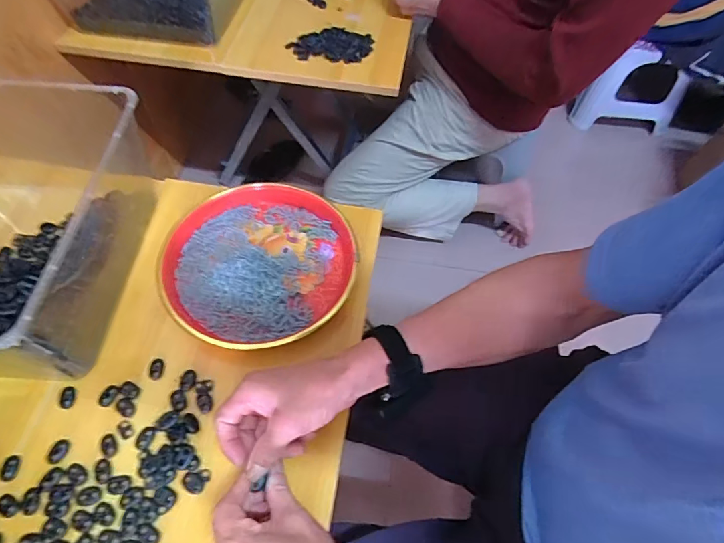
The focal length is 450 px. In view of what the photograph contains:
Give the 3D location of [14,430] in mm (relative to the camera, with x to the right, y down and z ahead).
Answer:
(-328, 150, 420)

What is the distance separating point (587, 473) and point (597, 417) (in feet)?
0.138

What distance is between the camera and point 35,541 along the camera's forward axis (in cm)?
37.6

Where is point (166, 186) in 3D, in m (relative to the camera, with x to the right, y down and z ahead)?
(-0.254, -0.110, 0.580)

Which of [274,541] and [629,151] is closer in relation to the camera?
[274,541]

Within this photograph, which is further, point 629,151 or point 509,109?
point 629,151

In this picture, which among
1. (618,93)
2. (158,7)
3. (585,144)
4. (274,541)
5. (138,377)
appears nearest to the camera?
(274,541)

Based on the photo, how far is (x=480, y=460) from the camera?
515mm

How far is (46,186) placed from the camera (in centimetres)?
56.5

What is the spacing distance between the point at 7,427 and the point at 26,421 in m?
0.016

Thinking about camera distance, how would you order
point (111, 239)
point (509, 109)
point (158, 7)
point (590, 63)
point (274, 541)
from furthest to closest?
point (509, 109) > point (158, 7) > point (590, 63) > point (111, 239) > point (274, 541)

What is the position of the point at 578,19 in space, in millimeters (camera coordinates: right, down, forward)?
(278, -323, 571)

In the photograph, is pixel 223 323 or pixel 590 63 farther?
pixel 590 63

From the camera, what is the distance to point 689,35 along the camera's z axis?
877 mm

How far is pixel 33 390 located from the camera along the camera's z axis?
1.443 ft

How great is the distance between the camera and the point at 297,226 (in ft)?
1.828

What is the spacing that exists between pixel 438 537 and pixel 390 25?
0.777 metres

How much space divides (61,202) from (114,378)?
0.250 meters

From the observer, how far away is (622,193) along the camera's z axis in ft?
4.070

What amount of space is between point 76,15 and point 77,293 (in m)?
0.507

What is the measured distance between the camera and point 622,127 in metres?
1.160

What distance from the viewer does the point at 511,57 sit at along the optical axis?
71.8 centimetres

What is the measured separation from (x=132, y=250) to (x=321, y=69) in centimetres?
41.1
